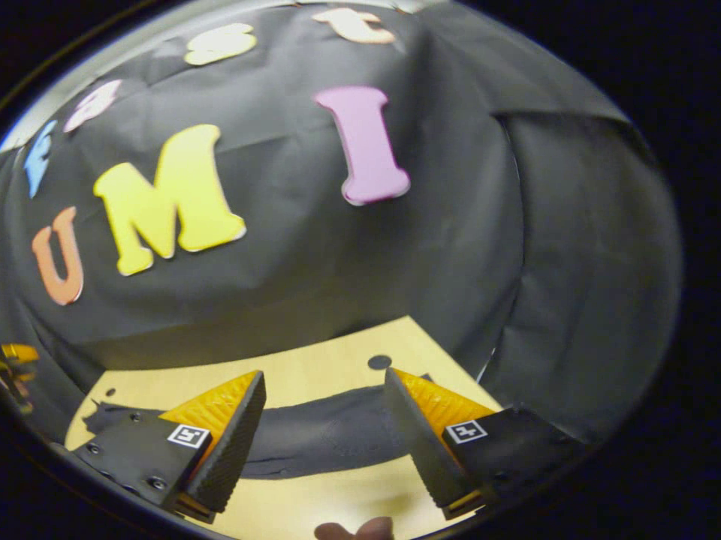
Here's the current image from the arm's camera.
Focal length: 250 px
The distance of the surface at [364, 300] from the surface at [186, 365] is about 52 centimetres.
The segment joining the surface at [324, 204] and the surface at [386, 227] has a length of 14 centimetres.
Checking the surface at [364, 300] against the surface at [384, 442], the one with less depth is the surface at [384, 442].
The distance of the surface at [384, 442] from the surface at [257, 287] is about 39 centimetres.
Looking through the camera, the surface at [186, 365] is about 48 centimetres away.
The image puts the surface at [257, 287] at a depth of 44 centimetres.
